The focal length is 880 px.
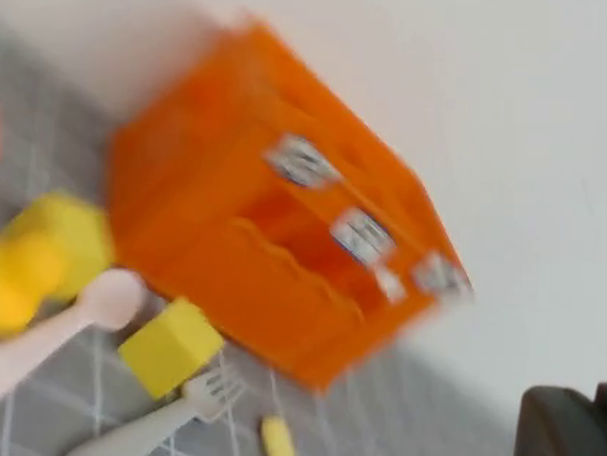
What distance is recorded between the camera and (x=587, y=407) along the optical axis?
0.105 meters

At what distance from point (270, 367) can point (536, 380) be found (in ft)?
1.275

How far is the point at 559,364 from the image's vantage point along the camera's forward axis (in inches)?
34.94

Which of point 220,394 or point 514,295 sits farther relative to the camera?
point 514,295

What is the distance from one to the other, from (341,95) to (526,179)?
182mm

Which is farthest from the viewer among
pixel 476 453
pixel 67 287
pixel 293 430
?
pixel 476 453

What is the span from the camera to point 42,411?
41.2cm

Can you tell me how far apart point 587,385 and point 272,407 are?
1.477 feet

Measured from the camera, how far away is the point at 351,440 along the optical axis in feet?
2.094

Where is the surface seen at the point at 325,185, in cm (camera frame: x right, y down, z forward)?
(1.3, -2.4, 50.8)

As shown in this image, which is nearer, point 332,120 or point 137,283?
point 137,283

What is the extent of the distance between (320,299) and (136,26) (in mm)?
227

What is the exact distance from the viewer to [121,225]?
1.716ft

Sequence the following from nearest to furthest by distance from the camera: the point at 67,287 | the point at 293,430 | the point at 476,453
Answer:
the point at 67,287
the point at 293,430
the point at 476,453

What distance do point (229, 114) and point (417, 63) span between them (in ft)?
0.655

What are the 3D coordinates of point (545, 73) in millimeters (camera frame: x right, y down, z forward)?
(180, -116, 678)

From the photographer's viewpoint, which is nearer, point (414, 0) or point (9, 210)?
point (9, 210)

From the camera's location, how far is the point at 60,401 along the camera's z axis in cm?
42.5

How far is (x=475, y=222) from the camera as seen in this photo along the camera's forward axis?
756 millimetres

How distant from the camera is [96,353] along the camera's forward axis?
468 mm

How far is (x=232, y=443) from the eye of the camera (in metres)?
0.517

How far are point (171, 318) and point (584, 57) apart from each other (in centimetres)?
38.5

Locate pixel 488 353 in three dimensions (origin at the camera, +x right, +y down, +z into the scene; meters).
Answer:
(0.177, 0.120, 0.861)
